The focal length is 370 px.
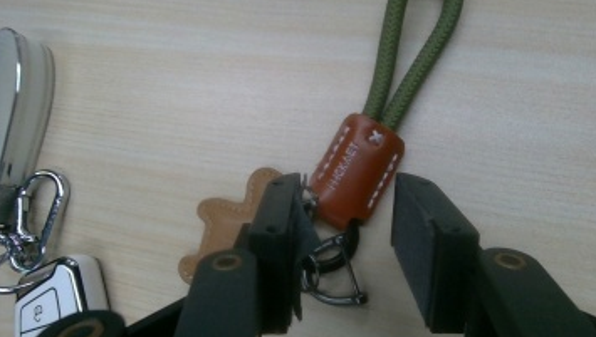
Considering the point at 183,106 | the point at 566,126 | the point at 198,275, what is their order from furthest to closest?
the point at 183,106 > the point at 566,126 > the point at 198,275

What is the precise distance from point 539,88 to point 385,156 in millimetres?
64

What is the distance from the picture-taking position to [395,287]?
0.131 meters

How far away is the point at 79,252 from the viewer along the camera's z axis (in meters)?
0.166

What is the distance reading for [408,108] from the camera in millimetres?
137

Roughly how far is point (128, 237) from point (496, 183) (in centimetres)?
15.2

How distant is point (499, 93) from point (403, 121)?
3.7cm

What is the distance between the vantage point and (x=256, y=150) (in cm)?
15.6

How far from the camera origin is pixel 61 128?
18.1 centimetres

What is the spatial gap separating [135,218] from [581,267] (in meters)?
0.174

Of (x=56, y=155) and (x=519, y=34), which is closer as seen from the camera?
(x=519, y=34)

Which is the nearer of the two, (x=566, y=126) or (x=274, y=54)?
(x=566, y=126)

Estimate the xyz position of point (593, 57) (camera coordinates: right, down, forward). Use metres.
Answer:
(0.107, -0.040, 0.128)

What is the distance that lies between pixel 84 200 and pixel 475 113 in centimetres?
17.3

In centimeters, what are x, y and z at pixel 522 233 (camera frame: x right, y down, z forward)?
(7.9, 2.3, 12.4)

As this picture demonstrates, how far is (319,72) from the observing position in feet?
0.508

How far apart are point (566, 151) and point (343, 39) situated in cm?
9.5

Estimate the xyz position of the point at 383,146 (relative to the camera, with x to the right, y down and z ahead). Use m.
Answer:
(0.031, -0.008, 0.129)

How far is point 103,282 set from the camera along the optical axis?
161 mm

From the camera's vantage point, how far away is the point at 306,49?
0.158 metres

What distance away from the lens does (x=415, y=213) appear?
8.3cm

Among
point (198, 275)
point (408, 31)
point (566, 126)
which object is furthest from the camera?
point (408, 31)

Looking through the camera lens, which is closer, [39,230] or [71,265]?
[71,265]
